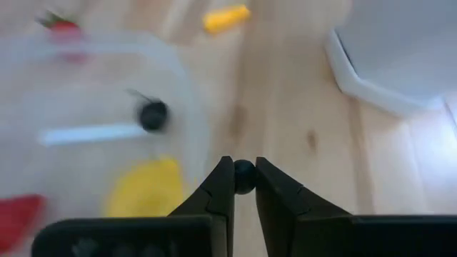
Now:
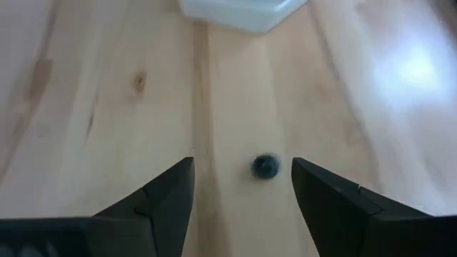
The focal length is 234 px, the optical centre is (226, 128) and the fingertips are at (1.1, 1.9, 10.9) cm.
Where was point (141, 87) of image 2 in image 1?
[313, 143]
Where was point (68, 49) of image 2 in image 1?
[256, 100]
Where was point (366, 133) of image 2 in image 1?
out of view
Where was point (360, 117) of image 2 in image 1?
out of view
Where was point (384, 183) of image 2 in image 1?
out of view
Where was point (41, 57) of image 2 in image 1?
[238, 103]
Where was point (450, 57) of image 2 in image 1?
out of view
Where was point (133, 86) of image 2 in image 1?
[306, 141]
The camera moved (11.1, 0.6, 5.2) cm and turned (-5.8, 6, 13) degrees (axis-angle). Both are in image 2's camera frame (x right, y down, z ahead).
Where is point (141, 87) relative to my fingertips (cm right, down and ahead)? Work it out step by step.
Same point in image 1: (313, 143)
Lens distortion: small
Without the rotation = (313, 143) rotated by (5.8, -6, -13) degrees = (285, 103)
Parallax in x = 285 - 141 = 144 px
Pixels from centre = 285 - 226 = 59 px
Depth = (focal length · move right - pixels from centre · move ahead) / parallax = (234 · 11.1 - 59 · 5.2) / 144 = (2597.4 - 306.8) / 144 = 2290.6 / 144 = 15.9 cm
Right of the camera = (x - centre x) · depth / focal length = (141 - 226) · 15.9 / 234 = -5.8 cm
Down from the camera = (y - centre y) · depth / focal length = (87 - 128) · 15.9 / 234 = -2.8 cm
Offset = (right, down, depth) - fingertips = (-5.8, -2.8, 15.9) - (1.1, 1.9, 10.9) = (-6.9, -4.7, 5.0) cm
Between the fingers? no
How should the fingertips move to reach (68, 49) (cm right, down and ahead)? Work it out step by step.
Same point in image 1: (256, 100)
Lens distortion: small
Without the rotation = (256, 100) rotated by (5.8, -6, -13) degrees = (222, 73)
Parallax in x = 222 - 68 = 154 px
Pixels from centre = 222 - 226 = -4 px
Depth = (focal length · move right - pixels from centre · move ahead) / parallax = (234 · 11.1 - (-4) · 5.2) / 154 = (2597.4 - (-20.8)) / 154 = 2618.2 / 154 = 17.0 cm
Right of the camera = (x - centre x) · depth / focal length = (68 - 226) · 17.0 / 234 = -11.5 cm
Down from the camera = (y - centre y) · depth / focal length = (49 - 128) · 17.0 / 234 = -5.7 cm
Offset = (right, down, depth) - fingertips = (-11.5, -5.7, 17.0) - (1.1, 1.9, 10.9) = (-12.6, -7.6, 6.1) cm
Between the fingers? no
